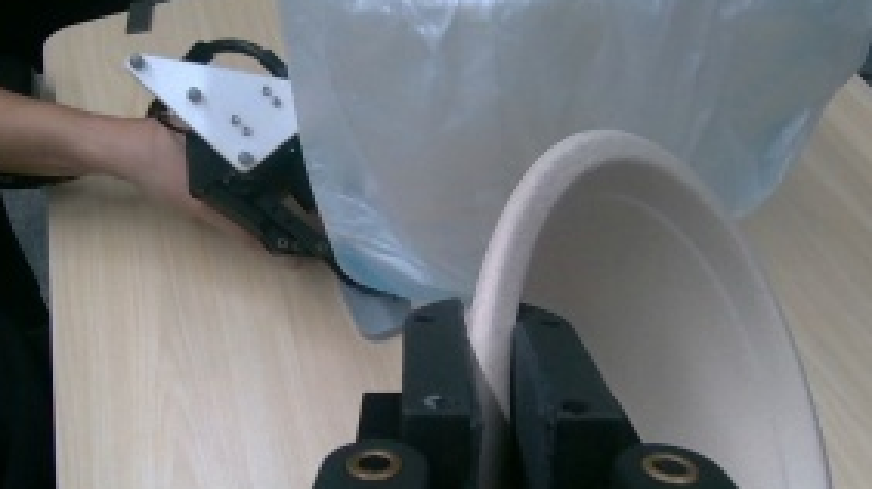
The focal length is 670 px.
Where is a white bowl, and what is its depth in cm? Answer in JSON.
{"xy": [616, 252], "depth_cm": 18.8}
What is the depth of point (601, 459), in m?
0.074
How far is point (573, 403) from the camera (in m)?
0.077
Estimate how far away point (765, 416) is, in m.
0.197
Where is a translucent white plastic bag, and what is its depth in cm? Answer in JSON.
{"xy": [474, 51], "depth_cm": 19.1}
